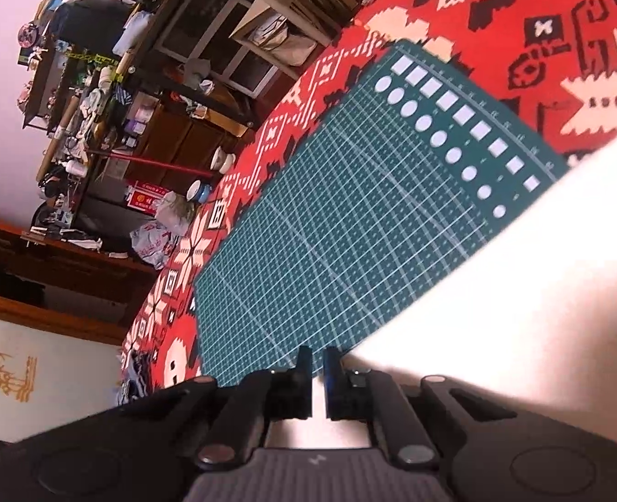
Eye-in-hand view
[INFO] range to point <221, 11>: 1374 millimetres.
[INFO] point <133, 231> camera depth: 2098 millimetres.
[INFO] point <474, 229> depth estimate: 132 millimetres.
